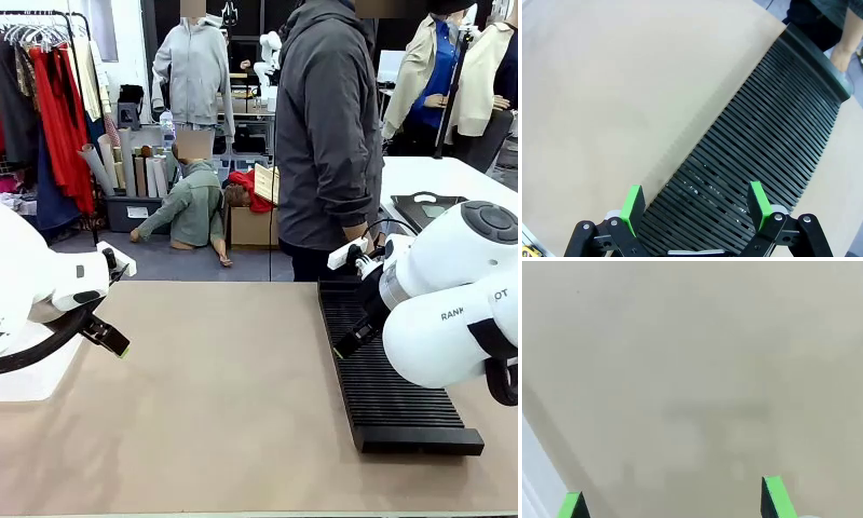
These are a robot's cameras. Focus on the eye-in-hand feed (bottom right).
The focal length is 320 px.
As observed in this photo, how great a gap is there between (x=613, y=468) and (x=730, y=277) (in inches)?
7.47

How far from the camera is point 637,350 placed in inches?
10.29

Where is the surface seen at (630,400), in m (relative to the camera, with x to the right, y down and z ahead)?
(-0.051, 0.009, 0.255)

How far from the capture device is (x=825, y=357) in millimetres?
249

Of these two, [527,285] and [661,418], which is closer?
[661,418]

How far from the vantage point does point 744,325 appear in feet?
0.846

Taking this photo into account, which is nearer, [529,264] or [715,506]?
[715,506]

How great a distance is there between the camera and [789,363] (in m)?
0.250

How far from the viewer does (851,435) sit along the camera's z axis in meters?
0.238

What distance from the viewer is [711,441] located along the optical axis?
0.806 ft

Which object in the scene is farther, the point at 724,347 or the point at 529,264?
the point at 529,264

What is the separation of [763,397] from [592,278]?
0.615 ft

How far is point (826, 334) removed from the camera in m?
0.251

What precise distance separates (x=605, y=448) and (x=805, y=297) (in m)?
0.213

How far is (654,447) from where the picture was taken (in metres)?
0.248

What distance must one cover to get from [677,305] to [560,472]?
0.175 meters

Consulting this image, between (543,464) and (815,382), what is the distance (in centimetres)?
22.7

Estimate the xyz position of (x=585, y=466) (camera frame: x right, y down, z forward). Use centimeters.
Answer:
(-8.9, 6.4, 24.9)

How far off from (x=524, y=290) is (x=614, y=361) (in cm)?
13.1

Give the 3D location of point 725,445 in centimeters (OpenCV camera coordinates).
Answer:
(2.6, 4.3, 24.5)

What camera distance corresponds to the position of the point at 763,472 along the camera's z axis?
23.9 centimetres
